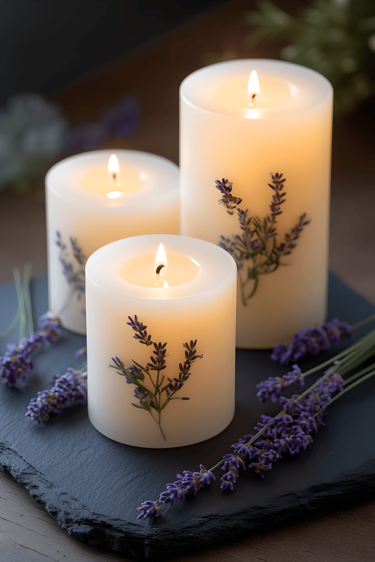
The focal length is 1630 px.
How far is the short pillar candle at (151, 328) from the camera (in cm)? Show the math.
Edge pixels: (161, 234), (161, 447)
Physical span ~ 10.3 cm
Apparent span = 447 - 234 = 213 px
Depth = focal length * physical span / apparent span = 1630 * 10.3 / 213 = 78.8 cm
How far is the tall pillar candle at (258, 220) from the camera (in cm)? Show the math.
Edge pixels: (256, 59), (256, 349)
Physical span ~ 15.1 cm
Apparent span = 349 - 59 = 290 px
Depth = focal length * physical span / apparent span = 1630 * 15.1 / 290 = 84.9 cm
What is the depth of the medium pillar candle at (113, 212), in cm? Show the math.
Edge pixels: (84, 153), (84, 334)
Physical span ~ 9.8 cm
Apparent span = 334 - 153 = 181 px
Depth = focal length * physical span / apparent span = 1630 * 9.8 / 181 = 88.3 cm
